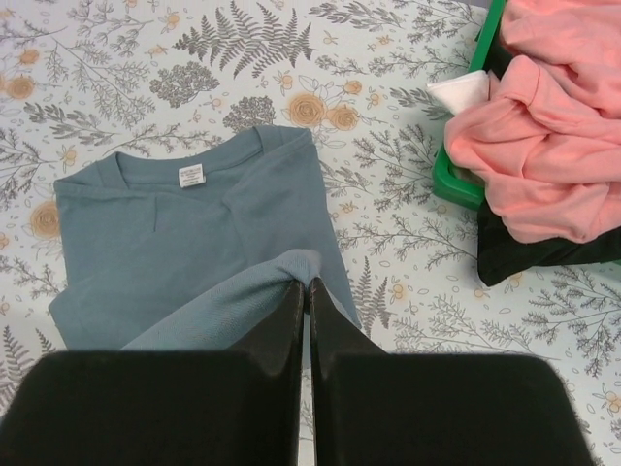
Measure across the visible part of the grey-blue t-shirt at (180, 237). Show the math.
Actual size ≈ 26.6 cm
Endpoints: (64, 251), (330, 221)
Size in pixels = √((330 − 64)² + (251 − 221)²) = 268 px
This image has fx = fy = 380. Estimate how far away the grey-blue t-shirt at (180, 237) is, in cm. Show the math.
Distance from the camera = focal length × actual size / size in pixels = 380 × 26.6 / 268 = 37.7 cm
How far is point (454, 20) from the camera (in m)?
0.43
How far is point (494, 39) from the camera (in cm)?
35.9
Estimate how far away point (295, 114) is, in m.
0.41
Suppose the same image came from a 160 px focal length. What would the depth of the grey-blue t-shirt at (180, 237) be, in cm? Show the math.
Distance from the camera = focal length × actual size / size in pixels = 160 × 26.6 / 268 = 15.9 cm
